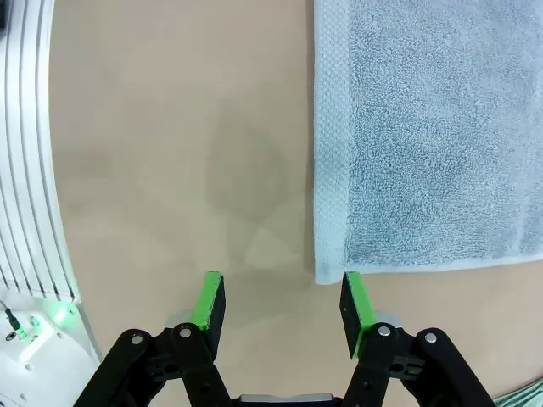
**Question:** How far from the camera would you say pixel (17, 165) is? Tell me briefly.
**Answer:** 28.4 cm or so.

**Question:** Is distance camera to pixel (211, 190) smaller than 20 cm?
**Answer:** Yes

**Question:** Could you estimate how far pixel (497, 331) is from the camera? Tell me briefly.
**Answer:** Looks like 19.8 cm.

